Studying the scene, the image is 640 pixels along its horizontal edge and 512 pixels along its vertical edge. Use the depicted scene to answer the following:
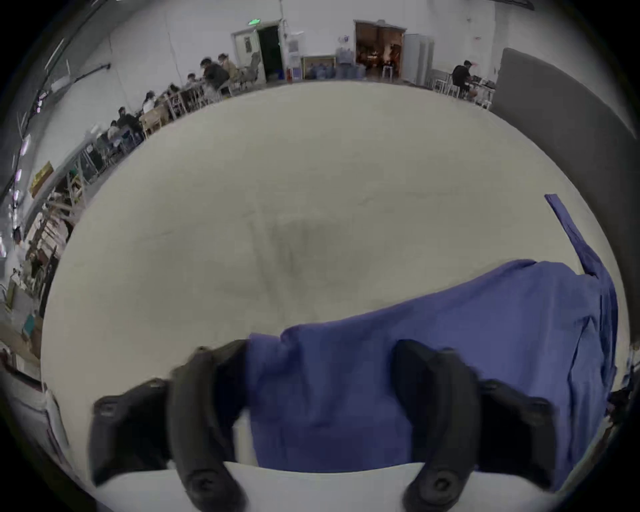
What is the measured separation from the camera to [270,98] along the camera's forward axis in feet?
1.592

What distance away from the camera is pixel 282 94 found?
1.636 feet
